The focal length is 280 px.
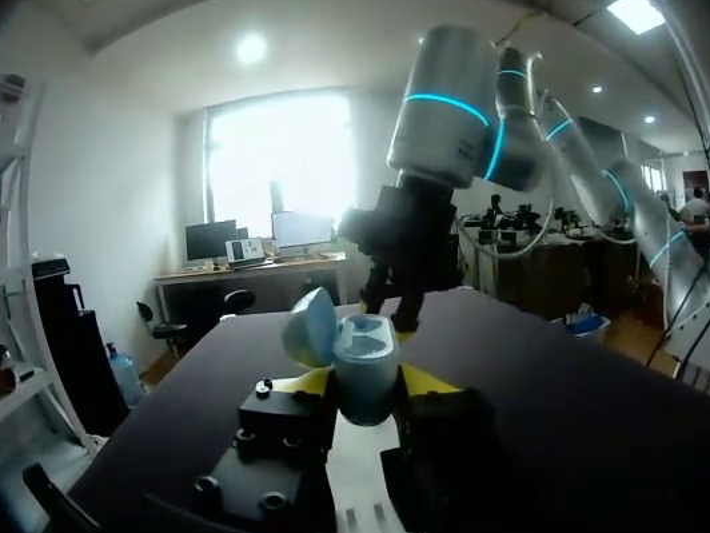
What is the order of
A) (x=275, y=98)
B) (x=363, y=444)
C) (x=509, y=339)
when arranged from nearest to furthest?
(x=363, y=444), (x=509, y=339), (x=275, y=98)

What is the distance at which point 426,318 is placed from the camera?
0.555 m

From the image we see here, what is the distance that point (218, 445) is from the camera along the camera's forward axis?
0.725ft

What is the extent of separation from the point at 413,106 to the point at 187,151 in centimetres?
328.1

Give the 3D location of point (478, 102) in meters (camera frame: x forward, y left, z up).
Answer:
(0.224, -0.121, 0.162)

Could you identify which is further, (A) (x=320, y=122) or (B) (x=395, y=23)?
(A) (x=320, y=122)

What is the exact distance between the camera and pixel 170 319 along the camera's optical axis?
2.239m

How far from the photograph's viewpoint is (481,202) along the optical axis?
2764 mm

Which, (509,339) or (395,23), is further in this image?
(395,23)

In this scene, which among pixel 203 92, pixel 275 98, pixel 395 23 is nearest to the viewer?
pixel 395 23

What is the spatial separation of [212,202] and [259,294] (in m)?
1.167

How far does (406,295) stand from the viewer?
300 mm

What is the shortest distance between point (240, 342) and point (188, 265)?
2.736 metres

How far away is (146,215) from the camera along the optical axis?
201.6cm

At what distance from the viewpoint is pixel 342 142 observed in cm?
272.1

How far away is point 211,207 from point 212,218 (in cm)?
11.9

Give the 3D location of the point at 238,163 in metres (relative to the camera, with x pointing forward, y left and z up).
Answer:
(2.696, 1.265, 1.095)

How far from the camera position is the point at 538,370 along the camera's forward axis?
0.935 feet

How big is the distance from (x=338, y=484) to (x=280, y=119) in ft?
10.215

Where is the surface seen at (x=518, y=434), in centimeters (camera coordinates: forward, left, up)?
(19.3, -14.9, -15.7)

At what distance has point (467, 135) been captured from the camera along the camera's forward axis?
23.5 centimetres

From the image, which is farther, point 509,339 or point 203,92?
point 203,92

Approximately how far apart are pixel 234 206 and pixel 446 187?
9.589ft
